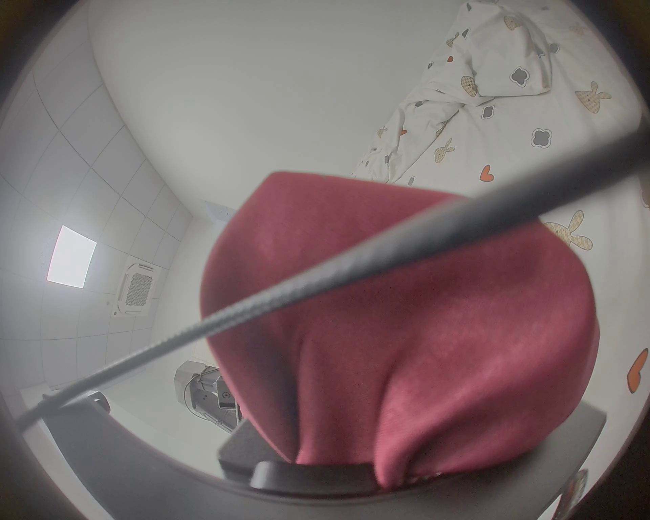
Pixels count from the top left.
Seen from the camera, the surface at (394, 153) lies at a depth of 601 millimetres.
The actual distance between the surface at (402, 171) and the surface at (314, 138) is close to 740 millimetres.
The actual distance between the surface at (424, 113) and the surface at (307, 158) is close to 959 millimetres.
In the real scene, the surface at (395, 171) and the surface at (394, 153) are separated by 74 millimetres, point to point.
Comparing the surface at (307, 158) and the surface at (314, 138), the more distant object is the surface at (307, 158).
